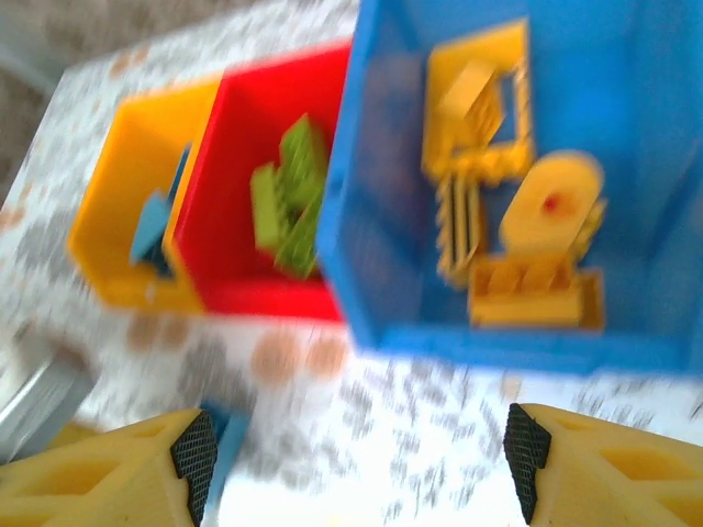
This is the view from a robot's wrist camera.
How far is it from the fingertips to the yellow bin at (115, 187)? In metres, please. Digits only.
0.352
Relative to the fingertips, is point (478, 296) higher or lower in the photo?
higher
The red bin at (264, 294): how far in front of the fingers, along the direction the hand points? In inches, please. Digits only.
6.9
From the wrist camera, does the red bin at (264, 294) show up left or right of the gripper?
left
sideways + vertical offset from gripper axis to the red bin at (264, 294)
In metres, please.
0.059 to the left, 0.065 down
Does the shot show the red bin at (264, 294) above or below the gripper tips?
above
